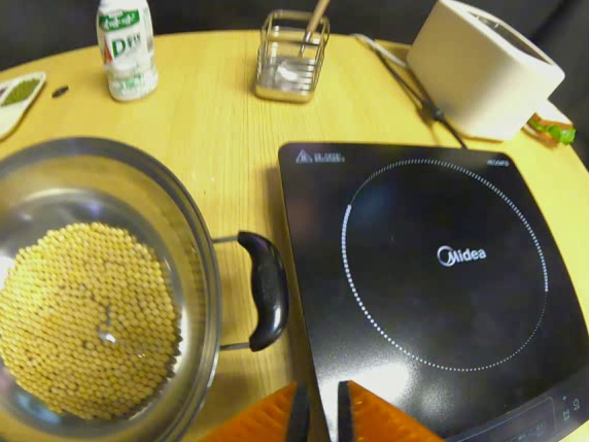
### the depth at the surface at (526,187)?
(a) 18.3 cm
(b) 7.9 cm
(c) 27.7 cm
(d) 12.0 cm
(c)

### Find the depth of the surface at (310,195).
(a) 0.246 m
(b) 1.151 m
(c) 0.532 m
(a)

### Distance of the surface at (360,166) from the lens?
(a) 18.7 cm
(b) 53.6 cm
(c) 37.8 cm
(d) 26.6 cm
(d)

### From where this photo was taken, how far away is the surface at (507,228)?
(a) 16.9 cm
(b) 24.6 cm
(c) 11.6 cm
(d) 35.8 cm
(b)

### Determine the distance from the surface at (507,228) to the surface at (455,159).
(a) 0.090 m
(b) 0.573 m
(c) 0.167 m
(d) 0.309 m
(a)

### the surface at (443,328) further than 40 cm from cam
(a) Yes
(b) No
(b)

